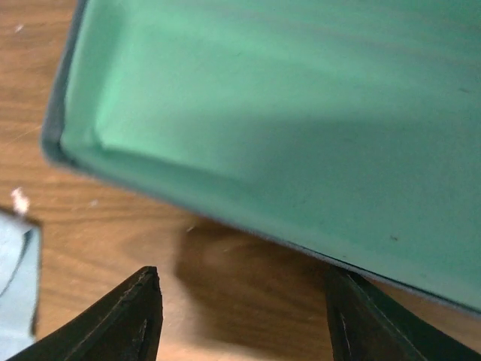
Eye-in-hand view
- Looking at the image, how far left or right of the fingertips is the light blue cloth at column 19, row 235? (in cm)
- 8.9 centimeters left.
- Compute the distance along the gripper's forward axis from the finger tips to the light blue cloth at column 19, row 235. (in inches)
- Roughly 0.9 inches.
